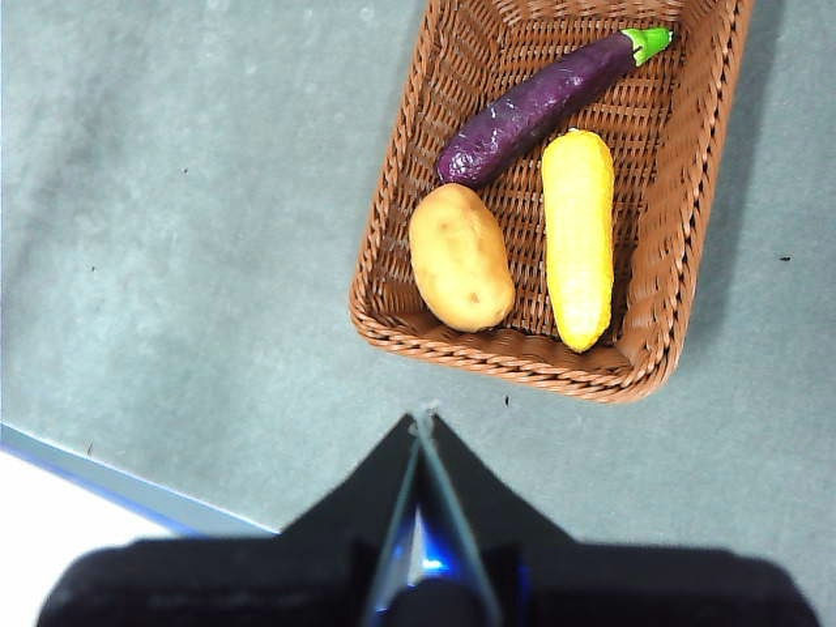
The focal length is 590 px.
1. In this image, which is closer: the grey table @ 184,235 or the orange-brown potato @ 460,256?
The orange-brown potato.
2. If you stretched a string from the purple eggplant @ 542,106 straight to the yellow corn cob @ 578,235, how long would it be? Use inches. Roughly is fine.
My estimate is 3 in.
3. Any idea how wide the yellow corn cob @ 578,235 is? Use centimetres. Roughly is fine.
Approximately 4 cm.
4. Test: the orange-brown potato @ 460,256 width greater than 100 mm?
No.
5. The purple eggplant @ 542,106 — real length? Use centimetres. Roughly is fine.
around 15 cm
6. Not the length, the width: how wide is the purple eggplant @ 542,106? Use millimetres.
Approximately 31 mm.
